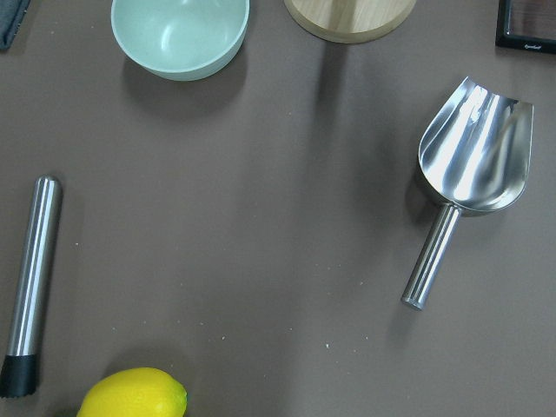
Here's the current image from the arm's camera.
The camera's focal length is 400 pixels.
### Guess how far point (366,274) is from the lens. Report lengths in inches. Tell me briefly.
Around 15.0 in.

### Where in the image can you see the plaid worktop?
I'd need a view that shows the plaid worktop, and this one doesn't.

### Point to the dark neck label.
The camera can't see the dark neck label from here.

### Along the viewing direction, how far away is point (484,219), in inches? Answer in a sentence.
It's about 15.2 in away.

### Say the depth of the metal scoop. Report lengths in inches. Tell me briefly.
14.6 in.

